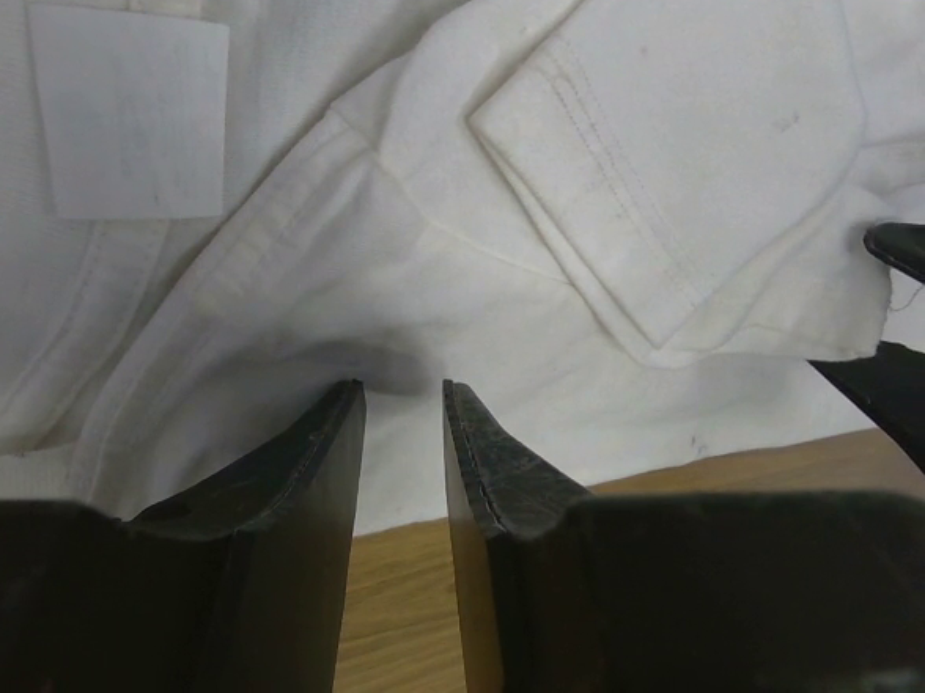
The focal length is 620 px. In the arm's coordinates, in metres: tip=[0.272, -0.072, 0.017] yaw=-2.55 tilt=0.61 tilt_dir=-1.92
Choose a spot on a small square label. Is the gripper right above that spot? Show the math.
Small square label: pixel (129, 80)
Going straight down, the gripper lands at: (393, 381)
Error right in the picture ≈ -0.044 m
Error up in the picture ≈ 0.075 m
Picture right, in the arm's axes = (cos(yaw), sin(yaw)) = (cos(-2.55), sin(-2.55)) = (-0.830, -0.558)
Picture up, in the arm's axes = (-sin(yaw), cos(yaw)) = (0.558, -0.830)
Move = error right × picture right + error up × picture up = -0.044 × (-0.830, -0.558) + 0.075 × (0.558, -0.830) = (0.078, -0.038) m
Target = tip + move = (0.272, -0.072) + (0.078, -0.038) = (0.350, -0.110) m
Length of the move = √(0.078² + (-0.038)²) = 0.087 m
Lined up (within 0.02 m)? 0.087 ≥ 0.02, so no
